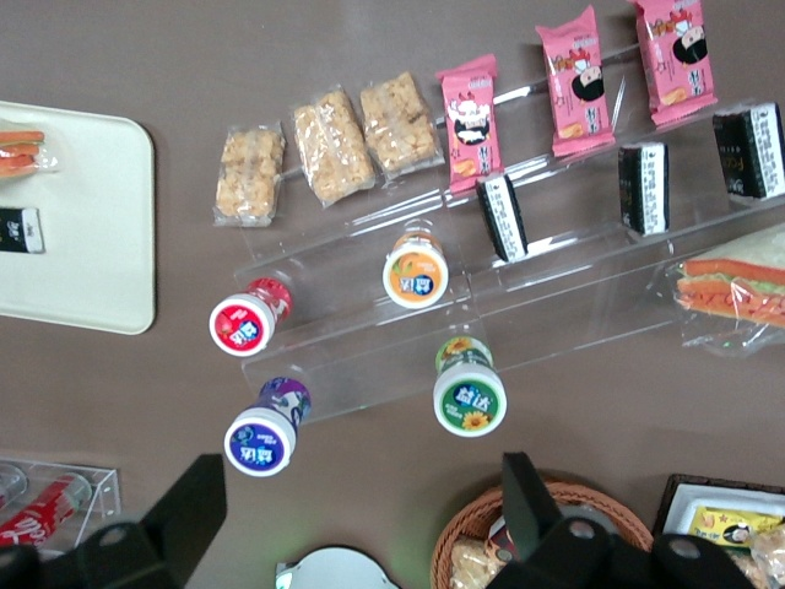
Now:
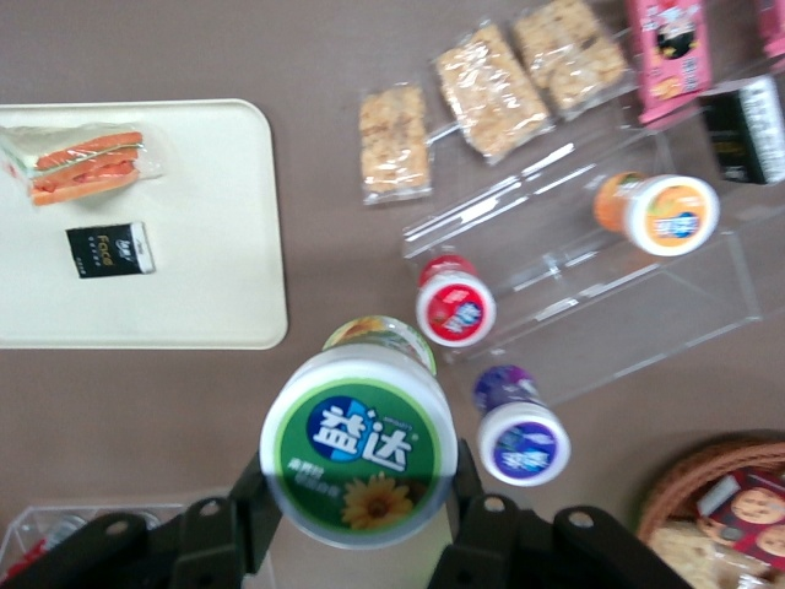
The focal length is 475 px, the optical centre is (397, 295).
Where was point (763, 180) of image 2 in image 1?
[506, 258]
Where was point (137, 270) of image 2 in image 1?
[25, 250]
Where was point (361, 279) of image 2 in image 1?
[221, 286]
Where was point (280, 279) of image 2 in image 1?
[151, 276]
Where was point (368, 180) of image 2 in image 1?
[219, 205]
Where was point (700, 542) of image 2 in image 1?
[486, 561]
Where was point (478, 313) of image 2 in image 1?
[257, 331]
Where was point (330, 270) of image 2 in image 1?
[195, 275]
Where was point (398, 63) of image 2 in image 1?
[265, 108]
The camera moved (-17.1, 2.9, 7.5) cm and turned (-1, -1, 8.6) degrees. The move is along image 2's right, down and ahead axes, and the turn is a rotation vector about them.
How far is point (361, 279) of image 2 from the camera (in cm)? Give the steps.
Same point in image 1: (221, 286)
Lens distortion: small
With the camera's turn undone = (221, 286) rotated by (1, 1, -8.6) degrees = (230, 303)
Disparity in x = 230 - 361 = -131 px
Pixels from centre = 230 - 397 = -167 px
Depth = (focal length * move right - pixels from centre * move ahead) / disparity = (475 * (-17.1) - (-167) * 7.5) / (-131) = (-8122.5 - (-1252.5)) / (-131) = -6870 / (-131) = 52.4 cm
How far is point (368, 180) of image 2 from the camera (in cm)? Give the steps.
Same point in image 1: (219, 205)
Lens distortion: small
With the camera's turn undone = (219, 205) rotated by (1, 1, -8.6) degrees = (216, 224)
Disparity in x = 216 - 368 = -152 px
Pixels from centre = 216 - 397 = -181 px
Depth = (focal length * move right - pixels from centre * move ahead) / disparity = (475 * (-17.1) - (-181) * 7.5) / (-152) = (-8122.5 - (-1357.5)) / (-152) = -6765 / (-152) = 44.5 cm
